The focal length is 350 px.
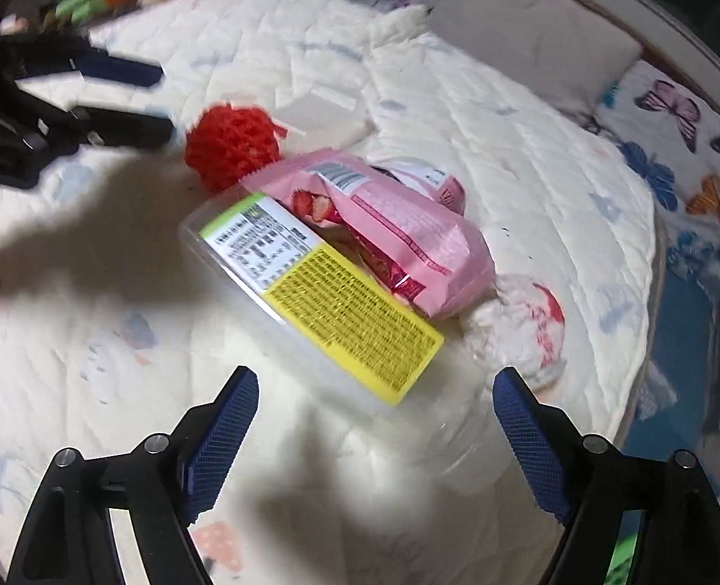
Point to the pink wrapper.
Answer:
[402,235]

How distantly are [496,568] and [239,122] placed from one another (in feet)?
0.89

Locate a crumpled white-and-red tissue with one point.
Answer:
(522, 332)

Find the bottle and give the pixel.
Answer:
(339,309)

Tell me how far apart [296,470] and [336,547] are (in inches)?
1.64

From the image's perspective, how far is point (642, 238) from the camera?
0.879ft

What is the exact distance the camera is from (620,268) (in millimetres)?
240

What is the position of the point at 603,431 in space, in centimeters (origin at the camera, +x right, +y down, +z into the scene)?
(15.3, 9.1, 17.2)

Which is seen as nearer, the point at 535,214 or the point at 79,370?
the point at 79,370

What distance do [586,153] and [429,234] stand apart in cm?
30.6

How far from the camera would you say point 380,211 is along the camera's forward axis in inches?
5.94

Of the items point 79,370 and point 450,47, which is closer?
point 79,370

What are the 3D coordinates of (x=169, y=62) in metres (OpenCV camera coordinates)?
(-0.211, -0.246, 0.282)

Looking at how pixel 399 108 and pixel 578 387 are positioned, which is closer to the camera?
pixel 578 387

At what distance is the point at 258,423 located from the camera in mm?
150

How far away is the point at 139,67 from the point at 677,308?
1143mm

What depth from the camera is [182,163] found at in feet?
0.70

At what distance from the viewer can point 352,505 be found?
0.14 m

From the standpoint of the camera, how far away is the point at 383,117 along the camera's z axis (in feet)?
0.88

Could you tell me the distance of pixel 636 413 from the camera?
0.49 m
